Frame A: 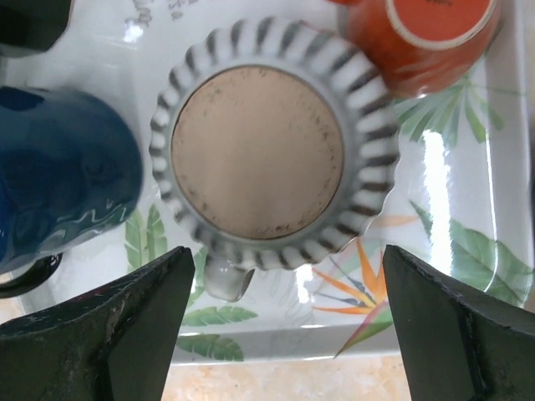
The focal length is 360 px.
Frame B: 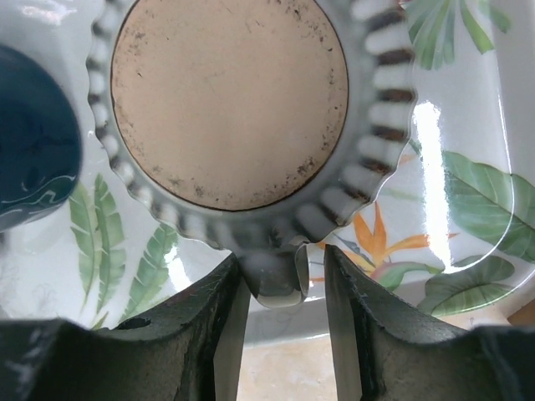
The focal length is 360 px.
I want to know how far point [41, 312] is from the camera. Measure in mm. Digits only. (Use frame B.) 219
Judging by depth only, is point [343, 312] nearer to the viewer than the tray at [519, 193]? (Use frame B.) Yes
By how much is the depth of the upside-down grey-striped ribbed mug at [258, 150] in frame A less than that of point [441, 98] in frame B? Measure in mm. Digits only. 29
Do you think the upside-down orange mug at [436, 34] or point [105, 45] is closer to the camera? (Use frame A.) upside-down orange mug at [436, 34]
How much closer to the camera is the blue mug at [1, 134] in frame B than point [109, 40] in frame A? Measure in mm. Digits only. 62
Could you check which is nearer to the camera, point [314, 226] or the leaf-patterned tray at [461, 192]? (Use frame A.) point [314, 226]
